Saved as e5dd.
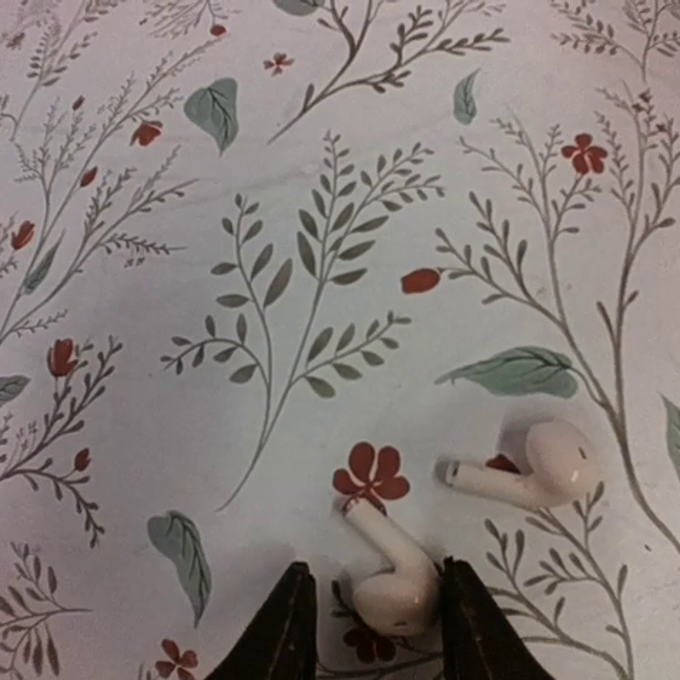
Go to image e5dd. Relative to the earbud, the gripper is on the left.
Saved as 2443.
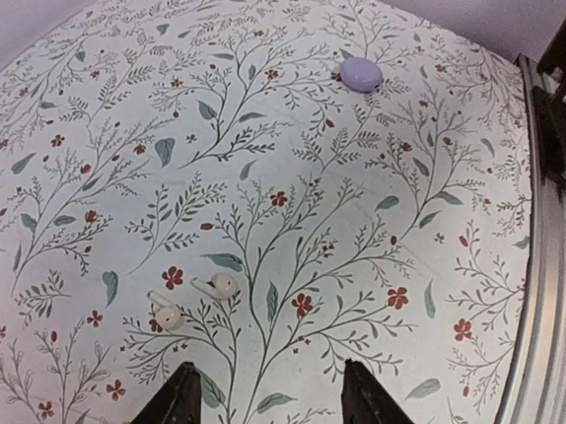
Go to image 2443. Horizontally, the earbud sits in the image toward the left.
